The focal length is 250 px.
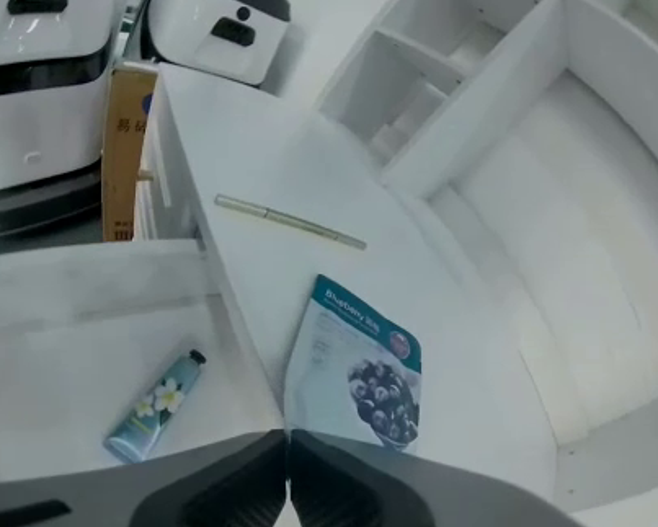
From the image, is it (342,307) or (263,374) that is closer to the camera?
(263,374)

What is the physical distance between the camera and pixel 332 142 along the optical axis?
0.475 metres

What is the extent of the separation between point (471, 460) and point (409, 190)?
505 mm

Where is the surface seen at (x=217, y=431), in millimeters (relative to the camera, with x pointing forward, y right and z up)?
(177, -99, -153)

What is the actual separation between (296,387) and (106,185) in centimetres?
94.5

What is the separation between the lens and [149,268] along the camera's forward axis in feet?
0.586

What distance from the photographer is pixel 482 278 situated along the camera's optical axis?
544 millimetres

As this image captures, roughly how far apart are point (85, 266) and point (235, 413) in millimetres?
188

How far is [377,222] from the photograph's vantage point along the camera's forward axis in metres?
0.337

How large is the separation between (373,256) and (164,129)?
1.024 feet

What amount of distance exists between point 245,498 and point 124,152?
3.030 ft

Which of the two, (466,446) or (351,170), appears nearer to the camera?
(466,446)

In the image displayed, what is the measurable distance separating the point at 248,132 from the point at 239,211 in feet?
0.559

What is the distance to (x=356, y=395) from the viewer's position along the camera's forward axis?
0.461 ft

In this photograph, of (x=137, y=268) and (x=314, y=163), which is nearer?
(x=137, y=268)

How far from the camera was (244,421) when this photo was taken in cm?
19.7

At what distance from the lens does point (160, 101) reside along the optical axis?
298 millimetres

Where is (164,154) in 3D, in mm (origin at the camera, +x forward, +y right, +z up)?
(274, -207, 153)

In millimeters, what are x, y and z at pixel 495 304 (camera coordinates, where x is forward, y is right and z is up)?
(510, 374, -78)

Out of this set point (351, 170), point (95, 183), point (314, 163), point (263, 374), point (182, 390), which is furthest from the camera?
point (95, 183)

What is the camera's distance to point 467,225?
572 mm

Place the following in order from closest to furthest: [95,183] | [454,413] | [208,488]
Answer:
1. [208,488]
2. [454,413]
3. [95,183]

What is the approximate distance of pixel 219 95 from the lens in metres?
0.343
